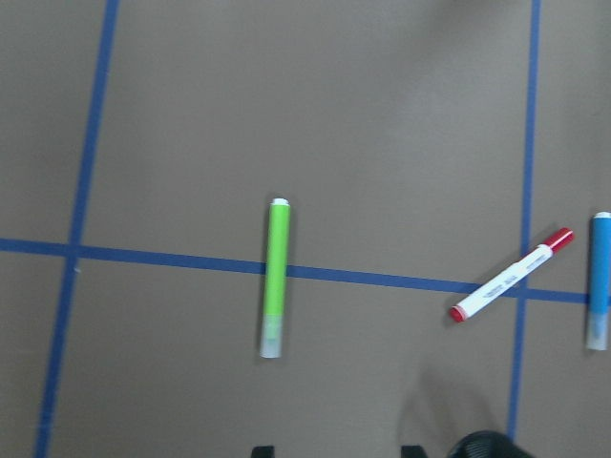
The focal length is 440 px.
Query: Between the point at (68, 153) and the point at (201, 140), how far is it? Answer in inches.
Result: 4.1
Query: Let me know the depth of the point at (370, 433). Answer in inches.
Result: 15.3
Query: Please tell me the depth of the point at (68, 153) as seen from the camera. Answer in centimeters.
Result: 35.2
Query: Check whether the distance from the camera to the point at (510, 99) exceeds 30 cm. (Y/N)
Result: Y
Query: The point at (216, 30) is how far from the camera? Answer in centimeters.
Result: 38.1
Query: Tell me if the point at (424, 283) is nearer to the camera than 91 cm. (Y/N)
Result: Y
